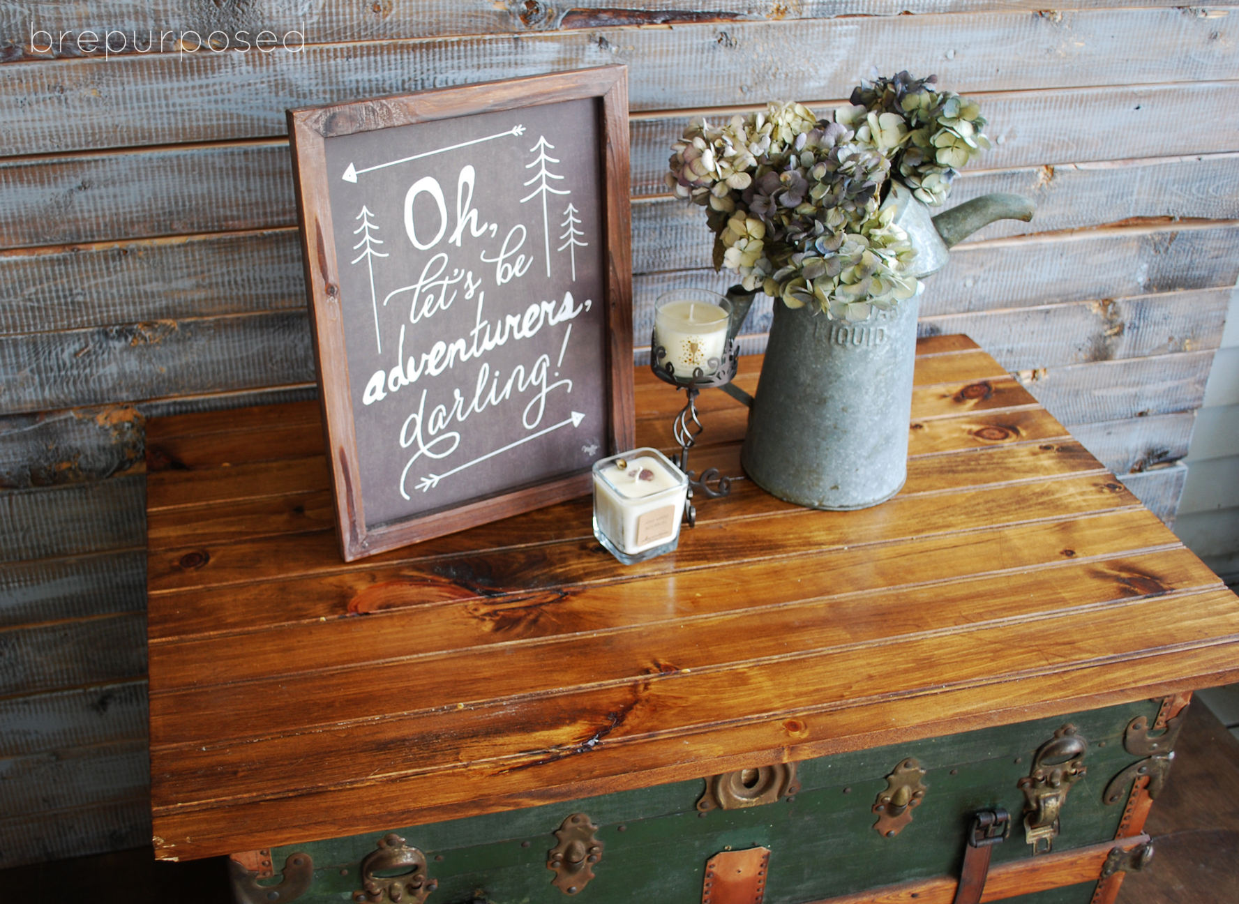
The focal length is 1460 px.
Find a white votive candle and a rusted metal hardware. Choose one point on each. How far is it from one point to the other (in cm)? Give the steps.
White votive candle: at (638, 504), depth ≈ 109.7 cm
Rusted metal hardware: at (1050, 785), depth ≈ 112.2 cm
Gap in the image plane ≈ 38.3 cm
Depth gap = 112.2 - 109.7 = 2.5 cm
Straight-line distance = √(gap in the image plane² + depth gap²) = √(38.3² + 2.5²) = 38.4 cm
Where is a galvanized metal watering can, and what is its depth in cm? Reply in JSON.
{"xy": [847, 378], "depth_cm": 114.3}
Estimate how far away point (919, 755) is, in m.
1.084
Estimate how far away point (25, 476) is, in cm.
129.2
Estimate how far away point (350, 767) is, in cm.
96.7
